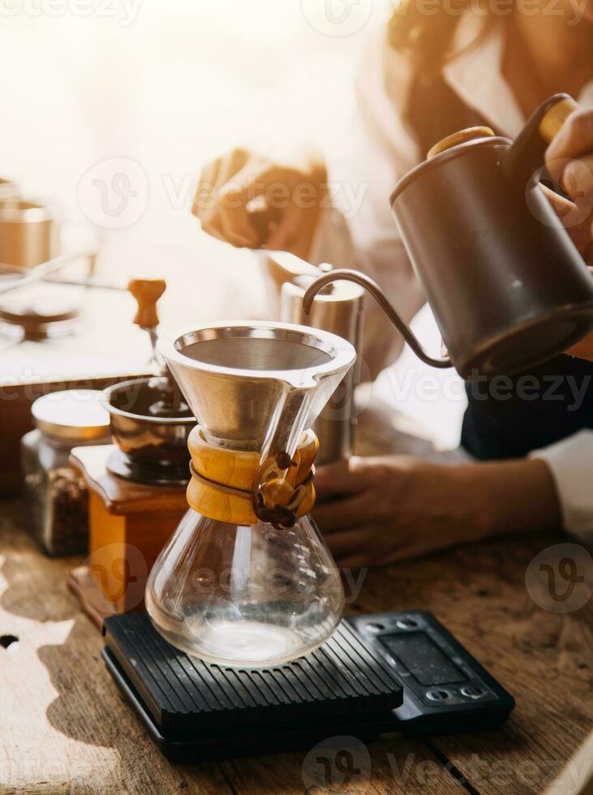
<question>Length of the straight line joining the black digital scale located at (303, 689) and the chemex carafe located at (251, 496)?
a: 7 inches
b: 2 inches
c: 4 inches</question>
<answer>c</answer>
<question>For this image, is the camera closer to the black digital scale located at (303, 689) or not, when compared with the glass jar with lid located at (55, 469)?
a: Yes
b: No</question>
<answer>a</answer>
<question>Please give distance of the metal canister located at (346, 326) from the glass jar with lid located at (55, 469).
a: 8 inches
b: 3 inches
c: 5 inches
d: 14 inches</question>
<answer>a</answer>
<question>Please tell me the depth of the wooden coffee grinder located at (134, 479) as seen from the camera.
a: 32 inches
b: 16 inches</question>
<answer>a</answer>
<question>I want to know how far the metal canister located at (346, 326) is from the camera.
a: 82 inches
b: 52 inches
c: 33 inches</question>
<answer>c</answer>
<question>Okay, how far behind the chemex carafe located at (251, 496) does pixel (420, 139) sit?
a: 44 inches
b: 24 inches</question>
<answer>b</answer>
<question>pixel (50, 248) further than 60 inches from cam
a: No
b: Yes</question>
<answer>a</answer>
